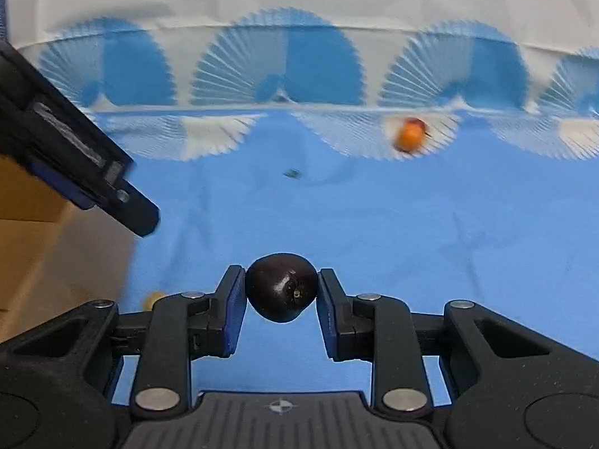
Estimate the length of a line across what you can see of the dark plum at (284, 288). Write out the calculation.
Physical size ≈ 2.4 cm
Endpoints: (256, 260), (305, 309)
Size in pixels = √((305 - 256)² + (309 - 260)²) = 69 px
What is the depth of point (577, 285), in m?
0.348
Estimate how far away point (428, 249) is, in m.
0.415
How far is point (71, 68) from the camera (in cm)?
62.4
